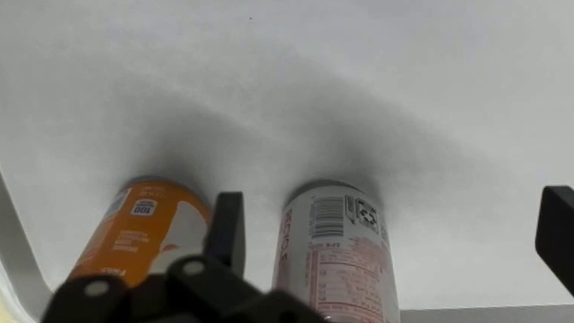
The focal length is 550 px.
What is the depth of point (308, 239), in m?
0.244
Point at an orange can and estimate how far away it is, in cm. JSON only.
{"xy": [145, 226], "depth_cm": 24.9}
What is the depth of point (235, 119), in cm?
27.0
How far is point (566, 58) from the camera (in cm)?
24.5
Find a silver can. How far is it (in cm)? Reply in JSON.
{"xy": [332, 253], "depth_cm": 23.3}
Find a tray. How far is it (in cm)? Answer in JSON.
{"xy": [479, 36], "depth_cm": 24.3}
